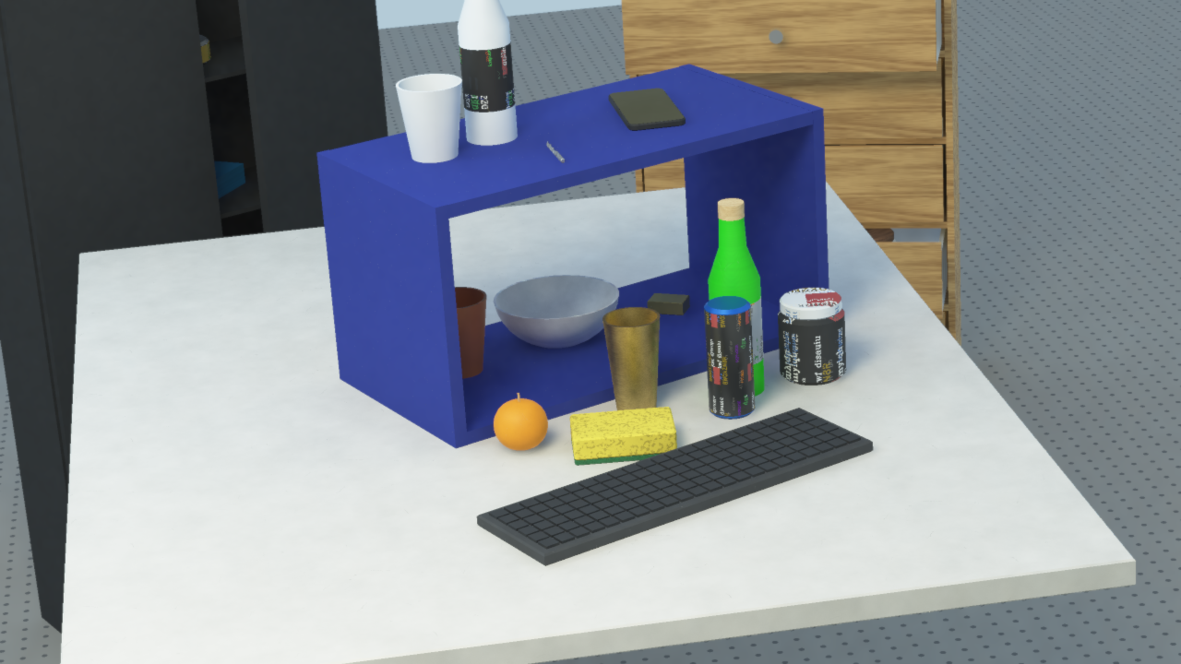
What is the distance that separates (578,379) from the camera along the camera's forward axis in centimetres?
319.6

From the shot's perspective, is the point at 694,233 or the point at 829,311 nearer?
the point at 829,311

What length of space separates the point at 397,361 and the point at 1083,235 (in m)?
2.817

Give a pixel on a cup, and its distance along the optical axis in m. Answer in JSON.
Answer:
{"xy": [431, 115], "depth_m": 3.092}

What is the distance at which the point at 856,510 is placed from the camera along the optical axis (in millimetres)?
2849

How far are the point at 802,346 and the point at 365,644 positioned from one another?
0.755 metres

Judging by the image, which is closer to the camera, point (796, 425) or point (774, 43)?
point (796, 425)

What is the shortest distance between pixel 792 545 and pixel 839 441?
231mm

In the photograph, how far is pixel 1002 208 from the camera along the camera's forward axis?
5843 millimetres

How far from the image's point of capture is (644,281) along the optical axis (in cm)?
349.6

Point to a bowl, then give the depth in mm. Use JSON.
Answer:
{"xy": [556, 309], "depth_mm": 3372}

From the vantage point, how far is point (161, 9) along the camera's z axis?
3.902 metres

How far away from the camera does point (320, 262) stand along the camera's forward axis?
12.116 ft

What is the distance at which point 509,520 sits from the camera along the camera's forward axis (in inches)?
111.71

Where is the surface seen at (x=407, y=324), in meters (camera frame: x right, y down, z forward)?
(-0.209, -0.009, 3.092)

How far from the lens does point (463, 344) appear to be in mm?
3200

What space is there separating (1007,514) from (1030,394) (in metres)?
2.093

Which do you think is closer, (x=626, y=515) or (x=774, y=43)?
(x=626, y=515)

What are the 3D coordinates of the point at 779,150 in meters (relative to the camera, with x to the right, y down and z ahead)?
(0.229, -0.221, 3.297)
